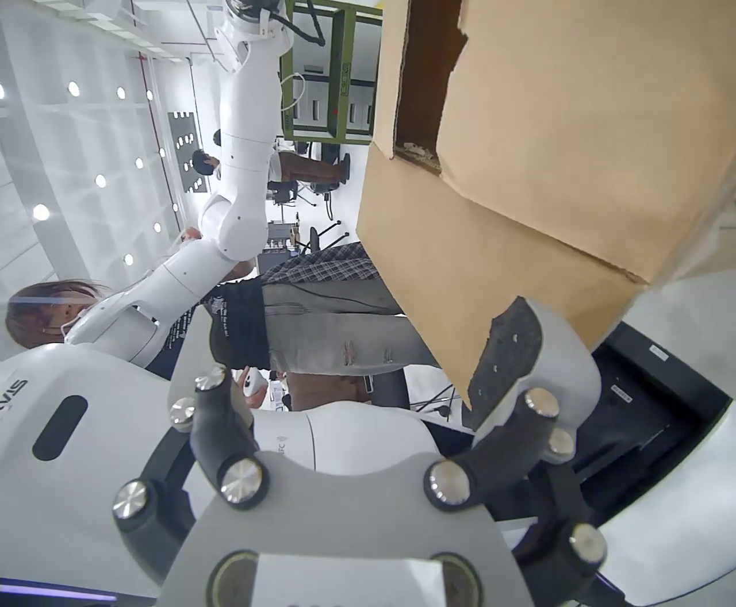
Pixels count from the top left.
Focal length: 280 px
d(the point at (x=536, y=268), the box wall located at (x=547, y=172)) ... 2 inches
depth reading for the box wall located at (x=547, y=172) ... 5 inches
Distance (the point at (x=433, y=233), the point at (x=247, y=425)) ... 8 inches
